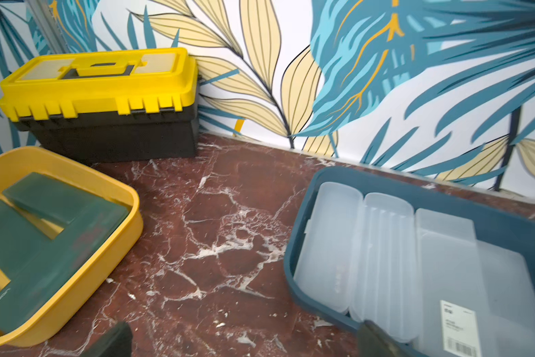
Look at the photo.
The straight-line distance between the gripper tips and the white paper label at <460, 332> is 305 millimeters.
